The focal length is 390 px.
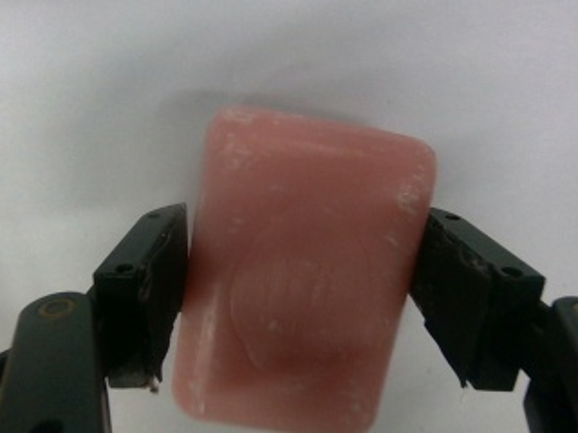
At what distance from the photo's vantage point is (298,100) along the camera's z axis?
0.110 meters

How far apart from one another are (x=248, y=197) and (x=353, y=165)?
2.1 cm

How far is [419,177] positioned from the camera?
8.0 centimetres

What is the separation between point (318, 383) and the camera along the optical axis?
82mm

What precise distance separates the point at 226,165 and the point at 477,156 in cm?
8.1

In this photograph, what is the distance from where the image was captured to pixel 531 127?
120mm

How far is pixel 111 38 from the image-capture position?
100 mm

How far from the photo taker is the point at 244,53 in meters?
0.105

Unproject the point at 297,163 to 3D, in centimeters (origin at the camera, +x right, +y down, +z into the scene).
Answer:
(0.1, -1.0, 7.6)

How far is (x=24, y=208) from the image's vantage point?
0.106 m

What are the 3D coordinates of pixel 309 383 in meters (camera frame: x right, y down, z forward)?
(0.004, 0.034, 0.081)

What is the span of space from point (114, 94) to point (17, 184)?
0.124ft

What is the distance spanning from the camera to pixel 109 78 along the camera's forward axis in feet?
0.334

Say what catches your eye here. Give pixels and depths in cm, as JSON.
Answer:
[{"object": "pink soap", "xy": [309, 271], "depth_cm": 7.9}]

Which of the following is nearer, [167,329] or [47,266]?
[167,329]

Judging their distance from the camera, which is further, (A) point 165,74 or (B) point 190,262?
(A) point 165,74

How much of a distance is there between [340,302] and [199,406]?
3.6 cm
